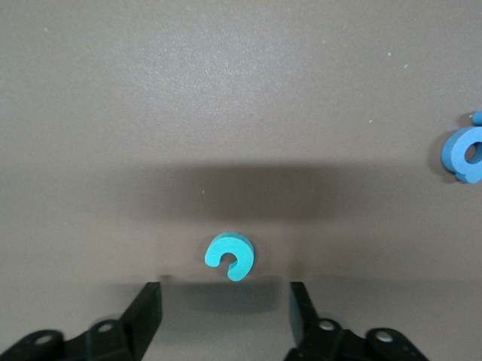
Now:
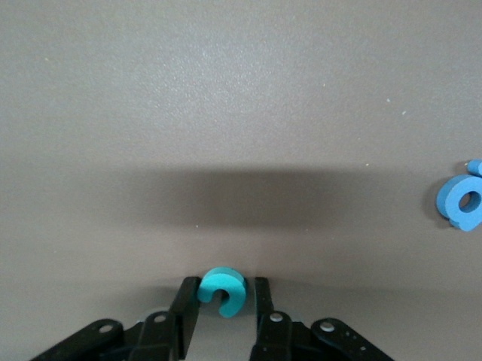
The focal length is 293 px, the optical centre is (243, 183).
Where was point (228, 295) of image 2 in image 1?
[236, 258]
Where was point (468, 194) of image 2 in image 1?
[473, 145]
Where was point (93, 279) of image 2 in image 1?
[102, 251]
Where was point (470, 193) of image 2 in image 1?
[475, 144]
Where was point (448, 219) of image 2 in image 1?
[454, 172]
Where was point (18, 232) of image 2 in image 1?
[24, 207]
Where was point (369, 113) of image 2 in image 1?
[370, 69]
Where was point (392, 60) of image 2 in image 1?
[392, 12]
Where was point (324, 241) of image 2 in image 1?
[331, 202]
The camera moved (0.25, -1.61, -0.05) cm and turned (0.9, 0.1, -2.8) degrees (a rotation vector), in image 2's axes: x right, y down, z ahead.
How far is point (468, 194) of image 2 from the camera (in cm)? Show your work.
Same point in image 1: (473, 145)
Lens distortion: small
With the camera's turn undone = (473, 145) rotated by (-0.9, -0.1, 2.8) degrees = (473, 161)
Shift in y = 161 − 194 = -33 px
Pixels from centre = 161 − 183 = -22 px
Depth = (focal length × move down − pixels from centre × move ahead) / shift = (293 × (-1.61) − (-22) × (-0.05)) / (-33) = (-471.73 − 1.1) / (-33) = -472.83 / (-33) = 14.3 cm
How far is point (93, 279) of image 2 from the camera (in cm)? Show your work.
Same point in image 1: (102, 251)
Lens distortion: small
With the camera's turn undone = (102, 251) rotated by (-0.9, -0.1, 2.8) degrees = (98, 249)
Shift in y = 249 − 279 = -30 px
Pixels from centre = 249 − 183 = 66 px
Depth = (focal length × move down − pixels from centre × move ahead) / shift = (293 × (-1.61) − 66 × (-0.05)) / (-30) = (-471.73 − (-3.3)) / (-30) = -468.43 / (-30) = 15.6 cm
